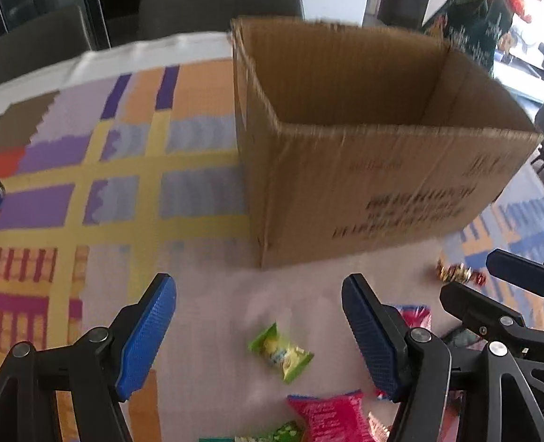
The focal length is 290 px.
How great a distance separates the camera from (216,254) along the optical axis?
0.247 m

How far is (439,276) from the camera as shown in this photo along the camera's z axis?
0.237m

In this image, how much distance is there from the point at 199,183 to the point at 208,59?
0.285 m

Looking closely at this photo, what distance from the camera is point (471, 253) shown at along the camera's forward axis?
10.25 inches

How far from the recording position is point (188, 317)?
21.6cm

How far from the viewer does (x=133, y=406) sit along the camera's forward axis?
17.1 cm

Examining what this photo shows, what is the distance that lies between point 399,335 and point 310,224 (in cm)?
11.1

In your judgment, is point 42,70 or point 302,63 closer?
point 302,63

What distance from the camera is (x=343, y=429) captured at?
0.139 m

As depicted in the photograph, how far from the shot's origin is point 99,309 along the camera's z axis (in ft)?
0.687

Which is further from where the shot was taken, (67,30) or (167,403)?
(67,30)

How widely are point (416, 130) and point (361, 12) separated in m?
1.439

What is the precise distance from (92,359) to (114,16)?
361.9 centimetres

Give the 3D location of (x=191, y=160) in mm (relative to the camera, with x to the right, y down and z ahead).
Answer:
(-88, -66, 303)

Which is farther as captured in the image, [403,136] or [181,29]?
[181,29]

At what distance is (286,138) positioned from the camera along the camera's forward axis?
118mm

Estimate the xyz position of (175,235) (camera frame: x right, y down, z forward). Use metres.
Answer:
(-0.087, 0.014, 0.254)
